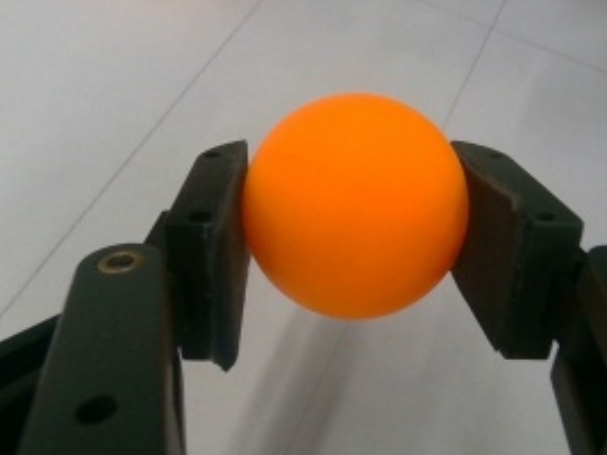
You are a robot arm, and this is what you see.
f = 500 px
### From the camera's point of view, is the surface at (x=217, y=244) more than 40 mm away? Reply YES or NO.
YES.

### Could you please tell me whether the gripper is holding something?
Yes, the gripper is holding something between its jaws.

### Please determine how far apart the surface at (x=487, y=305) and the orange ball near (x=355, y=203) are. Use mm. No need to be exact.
Measured in 3D, the distance from the surface at (x=487, y=305) to the orange ball near (x=355, y=203) is 31 mm.

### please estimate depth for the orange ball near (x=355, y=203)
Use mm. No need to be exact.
The image puts the orange ball near (x=355, y=203) at a depth of 67 mm.

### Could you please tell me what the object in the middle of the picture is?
It is an orange ball.

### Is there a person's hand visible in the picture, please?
No, there isn't.

